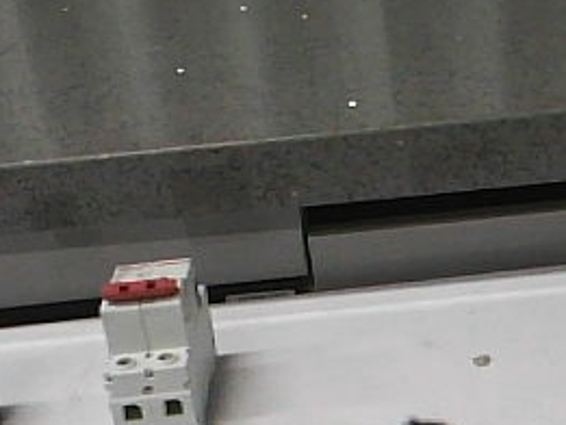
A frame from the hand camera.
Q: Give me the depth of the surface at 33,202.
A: 57.6 cm
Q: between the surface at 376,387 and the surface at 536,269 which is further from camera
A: the surface at 536,269
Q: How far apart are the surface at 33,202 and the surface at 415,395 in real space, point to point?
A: 22.7 cm
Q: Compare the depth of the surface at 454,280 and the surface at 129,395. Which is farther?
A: the surface at 454,280
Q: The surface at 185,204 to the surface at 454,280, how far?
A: 15.5 cm
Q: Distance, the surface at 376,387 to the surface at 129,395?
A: 11.6 cm
